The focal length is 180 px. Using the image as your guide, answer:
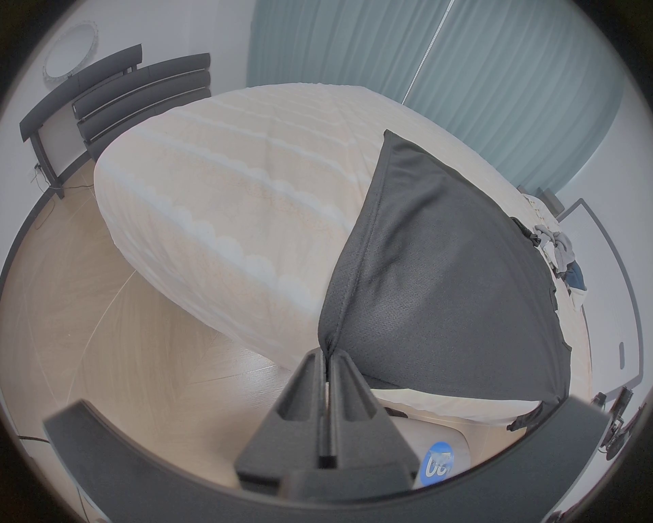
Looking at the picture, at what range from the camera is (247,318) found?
0.437 feet

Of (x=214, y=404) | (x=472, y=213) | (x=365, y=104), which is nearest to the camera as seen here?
(x=472, y=213)

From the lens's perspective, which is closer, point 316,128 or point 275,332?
point 275,332

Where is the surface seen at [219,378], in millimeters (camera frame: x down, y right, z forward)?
(314, -284, 377)

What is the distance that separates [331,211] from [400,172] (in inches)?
5.91

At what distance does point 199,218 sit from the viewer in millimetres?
123

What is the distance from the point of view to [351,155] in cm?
22.2

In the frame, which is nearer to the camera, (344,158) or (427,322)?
(427,322)

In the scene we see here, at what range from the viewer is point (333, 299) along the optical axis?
0.373 ft

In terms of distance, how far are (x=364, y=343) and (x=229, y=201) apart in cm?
15.2

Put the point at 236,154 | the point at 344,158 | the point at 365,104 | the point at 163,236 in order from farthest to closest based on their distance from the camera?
the point at 365,104 → the point at 344,158 → the point at 236,154 → the point at 163,236

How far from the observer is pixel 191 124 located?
185 mm

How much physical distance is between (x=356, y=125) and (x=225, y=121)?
0.837 ft

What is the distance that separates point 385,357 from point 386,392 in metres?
0.047

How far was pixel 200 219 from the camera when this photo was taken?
12.3 cm

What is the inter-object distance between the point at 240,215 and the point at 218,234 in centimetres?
2.3

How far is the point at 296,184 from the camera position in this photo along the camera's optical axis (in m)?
0.163

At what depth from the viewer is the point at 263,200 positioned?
143 millimetres

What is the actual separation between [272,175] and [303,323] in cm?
14.1

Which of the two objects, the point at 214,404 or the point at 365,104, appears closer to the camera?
the point at 214,404

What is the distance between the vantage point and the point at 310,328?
0.121m

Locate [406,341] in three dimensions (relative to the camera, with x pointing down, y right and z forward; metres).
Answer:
(0.057, 0.058, 0.112)

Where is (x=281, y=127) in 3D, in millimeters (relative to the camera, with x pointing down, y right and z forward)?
(-204, -66, 226)
